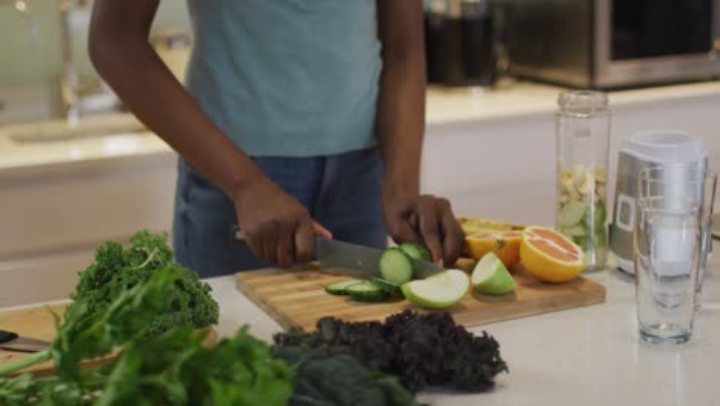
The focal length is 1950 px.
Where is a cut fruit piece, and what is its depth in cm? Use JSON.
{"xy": [437, 289], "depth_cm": 219.5}
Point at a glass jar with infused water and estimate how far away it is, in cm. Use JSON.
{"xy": [583, 173], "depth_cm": 238.1}
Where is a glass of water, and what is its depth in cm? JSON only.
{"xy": [666, 268], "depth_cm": 207.0}
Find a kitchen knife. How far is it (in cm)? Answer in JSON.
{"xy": [353, 257], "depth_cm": 233.1}
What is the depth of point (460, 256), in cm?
238.7
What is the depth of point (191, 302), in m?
2.094
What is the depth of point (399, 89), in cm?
269.6
